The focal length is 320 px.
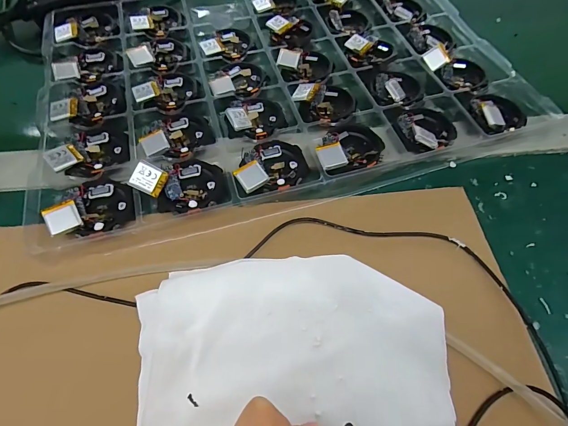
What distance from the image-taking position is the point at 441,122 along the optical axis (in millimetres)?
291

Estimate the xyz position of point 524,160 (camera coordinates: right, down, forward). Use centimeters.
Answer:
(21.2, -4.6, 28.5)

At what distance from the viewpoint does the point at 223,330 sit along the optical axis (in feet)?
0.68

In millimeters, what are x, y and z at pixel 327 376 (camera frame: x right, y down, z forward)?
(27, 100, 199)

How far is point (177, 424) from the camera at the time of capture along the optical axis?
7.28 inches

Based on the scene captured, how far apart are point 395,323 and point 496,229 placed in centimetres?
12.1

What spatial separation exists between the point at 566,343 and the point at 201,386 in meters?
0.24

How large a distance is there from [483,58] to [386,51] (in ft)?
0.33

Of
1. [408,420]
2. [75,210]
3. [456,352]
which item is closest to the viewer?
[408,420]

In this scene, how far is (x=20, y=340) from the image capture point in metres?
0.23

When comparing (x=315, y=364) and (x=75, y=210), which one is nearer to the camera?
(x=315, y=364)

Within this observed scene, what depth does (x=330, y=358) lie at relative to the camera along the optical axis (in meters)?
0.20

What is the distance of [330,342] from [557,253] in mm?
187

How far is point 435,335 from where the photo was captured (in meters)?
0.20

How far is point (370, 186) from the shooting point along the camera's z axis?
270 millimetres

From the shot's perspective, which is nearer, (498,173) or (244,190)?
(244,190)

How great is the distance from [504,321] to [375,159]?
0.15 m

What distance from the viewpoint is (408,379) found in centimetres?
19.3

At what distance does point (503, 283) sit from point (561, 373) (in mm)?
61

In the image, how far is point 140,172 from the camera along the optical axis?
24.3 cm

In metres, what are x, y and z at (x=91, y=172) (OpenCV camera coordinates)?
(-0.156, -0.033, 0.262)

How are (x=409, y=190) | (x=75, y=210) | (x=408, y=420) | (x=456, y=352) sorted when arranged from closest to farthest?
(x=408, y=420), (x=456, y=352), (x=75, y=210), (x=409, y=190)

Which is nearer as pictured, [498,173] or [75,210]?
[75,210]
